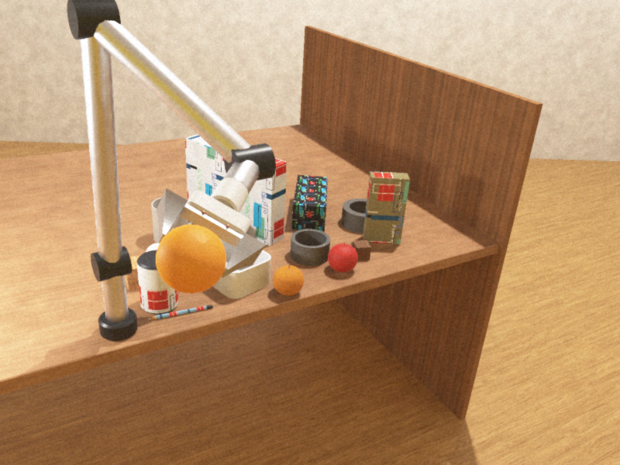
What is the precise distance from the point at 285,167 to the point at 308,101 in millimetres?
923

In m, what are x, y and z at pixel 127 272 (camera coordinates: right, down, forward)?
(-0.324, 0.071, 1.044)

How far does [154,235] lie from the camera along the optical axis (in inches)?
55.75

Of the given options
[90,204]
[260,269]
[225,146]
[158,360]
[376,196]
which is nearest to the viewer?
[225,146]

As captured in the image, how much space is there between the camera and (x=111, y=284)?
1.042 meters

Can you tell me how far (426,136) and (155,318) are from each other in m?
0.946

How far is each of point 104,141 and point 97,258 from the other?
227mm

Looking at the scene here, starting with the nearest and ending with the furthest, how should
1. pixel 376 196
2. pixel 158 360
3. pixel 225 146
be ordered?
1. pixel 225 146
2. pixel 376 196
3. pixel 158 360

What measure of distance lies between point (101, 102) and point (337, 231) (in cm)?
79.1

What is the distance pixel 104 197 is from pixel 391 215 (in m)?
0.730

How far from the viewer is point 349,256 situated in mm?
1314

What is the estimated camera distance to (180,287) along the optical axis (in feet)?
2.139

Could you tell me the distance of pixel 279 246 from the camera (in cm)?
144.0

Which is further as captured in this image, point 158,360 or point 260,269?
point 158,360

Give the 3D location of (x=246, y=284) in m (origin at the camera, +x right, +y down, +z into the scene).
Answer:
(-0.134, 0.109, 1.230)

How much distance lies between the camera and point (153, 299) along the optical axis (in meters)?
1.146

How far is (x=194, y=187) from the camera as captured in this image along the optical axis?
5.026 feet

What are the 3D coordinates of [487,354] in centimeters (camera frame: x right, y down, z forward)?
(62.9, 43.4, 208.9)

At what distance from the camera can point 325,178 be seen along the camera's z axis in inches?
64.91

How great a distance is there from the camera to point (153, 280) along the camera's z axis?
44.32 inches

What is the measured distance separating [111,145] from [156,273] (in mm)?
304

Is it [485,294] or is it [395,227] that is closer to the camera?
[395,227]

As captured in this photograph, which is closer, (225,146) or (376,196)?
(225,146)
